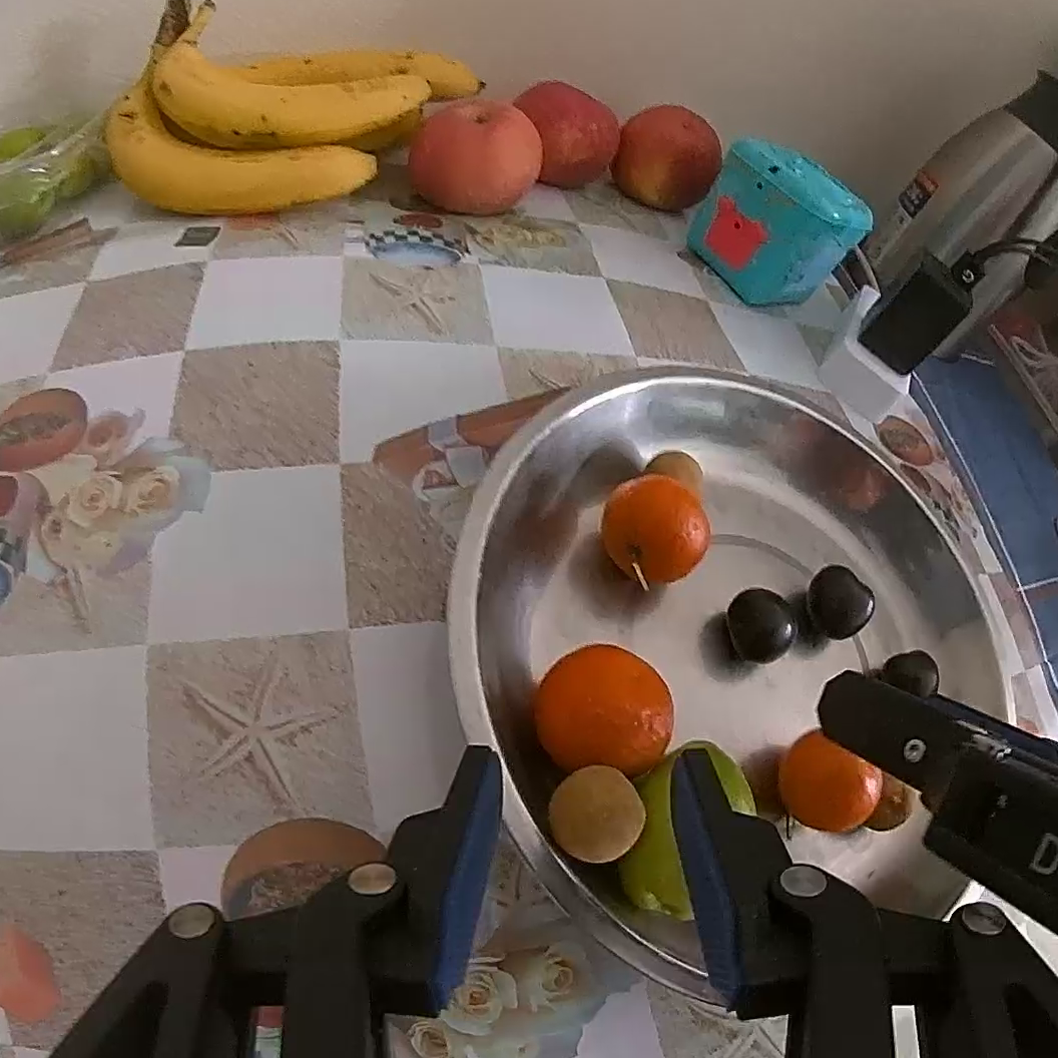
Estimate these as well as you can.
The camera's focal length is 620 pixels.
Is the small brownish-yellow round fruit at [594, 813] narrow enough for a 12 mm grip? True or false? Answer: false
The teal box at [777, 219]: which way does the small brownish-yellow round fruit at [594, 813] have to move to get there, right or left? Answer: right
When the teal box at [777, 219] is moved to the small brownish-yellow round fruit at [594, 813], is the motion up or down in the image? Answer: down
